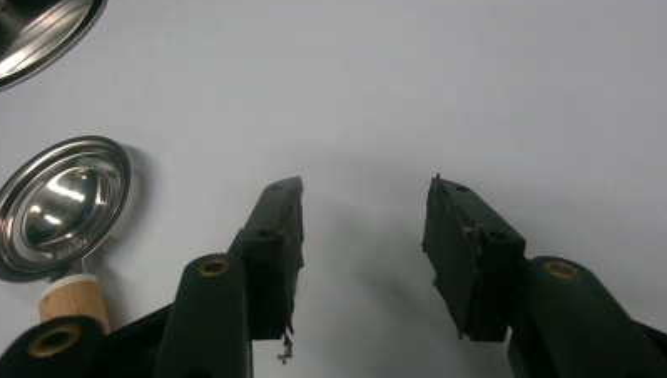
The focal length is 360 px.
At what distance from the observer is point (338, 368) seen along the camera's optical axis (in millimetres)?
120

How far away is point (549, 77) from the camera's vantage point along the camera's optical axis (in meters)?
0.159

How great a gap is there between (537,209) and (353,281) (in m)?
0.072

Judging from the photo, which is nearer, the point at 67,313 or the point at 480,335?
the point at 480,335

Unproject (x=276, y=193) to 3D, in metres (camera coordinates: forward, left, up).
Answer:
(0.095, 0.015, -0.001)

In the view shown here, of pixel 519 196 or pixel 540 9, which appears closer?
pixel 519 196

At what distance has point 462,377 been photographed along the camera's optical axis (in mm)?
112

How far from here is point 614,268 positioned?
0.388 ft

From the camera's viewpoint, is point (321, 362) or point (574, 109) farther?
point (574, 109)

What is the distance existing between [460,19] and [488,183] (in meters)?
0.096

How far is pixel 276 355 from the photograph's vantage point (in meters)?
0.126

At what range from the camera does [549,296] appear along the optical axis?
0.062 m

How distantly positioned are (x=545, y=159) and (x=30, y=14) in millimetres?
362

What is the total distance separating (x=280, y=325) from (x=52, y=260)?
5.22 inches

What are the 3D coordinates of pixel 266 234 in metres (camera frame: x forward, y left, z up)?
(0.076, 0.014, -0.010)

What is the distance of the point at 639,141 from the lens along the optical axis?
5.40 inches

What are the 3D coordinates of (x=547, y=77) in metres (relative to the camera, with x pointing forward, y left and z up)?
(0.159, -0.093, 0.048)

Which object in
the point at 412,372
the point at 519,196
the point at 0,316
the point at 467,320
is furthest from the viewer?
the point at 0,316

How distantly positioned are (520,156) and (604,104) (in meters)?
0.042

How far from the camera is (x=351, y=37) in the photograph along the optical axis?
197 mm

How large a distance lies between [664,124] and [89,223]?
238mm

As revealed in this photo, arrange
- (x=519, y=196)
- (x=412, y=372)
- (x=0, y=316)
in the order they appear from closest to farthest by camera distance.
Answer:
(x=412, y=372) → (x=519, y=196) → (x=0, y=316)

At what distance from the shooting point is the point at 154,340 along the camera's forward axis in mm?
64
